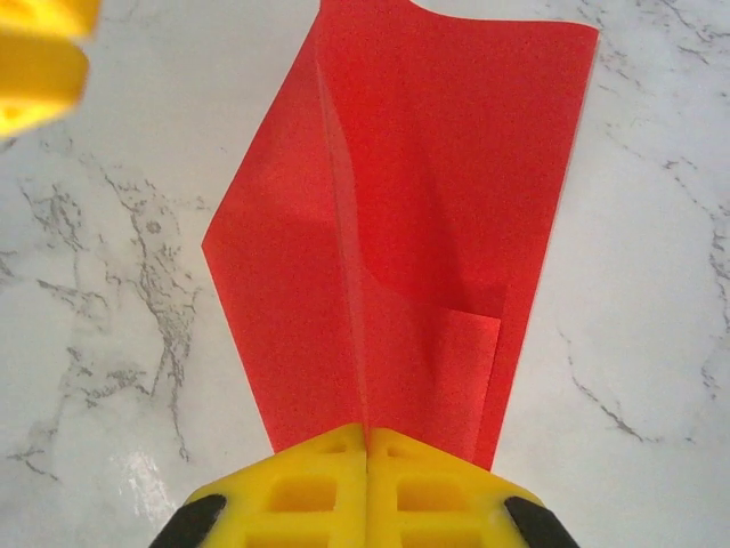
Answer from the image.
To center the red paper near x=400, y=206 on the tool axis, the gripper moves 0.4 in right and 1.5 in up.
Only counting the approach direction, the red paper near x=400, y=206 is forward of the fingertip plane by 2.2 in.
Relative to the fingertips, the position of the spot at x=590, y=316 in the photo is higher.
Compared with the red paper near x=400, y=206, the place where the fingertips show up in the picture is lower.
